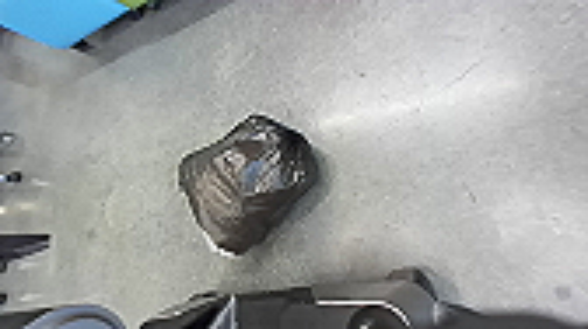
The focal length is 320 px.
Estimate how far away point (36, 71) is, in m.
2.009
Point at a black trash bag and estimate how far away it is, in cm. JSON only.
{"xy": [246, 176], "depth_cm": 73.6}
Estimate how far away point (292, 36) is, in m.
1.009
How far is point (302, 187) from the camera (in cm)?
78.8
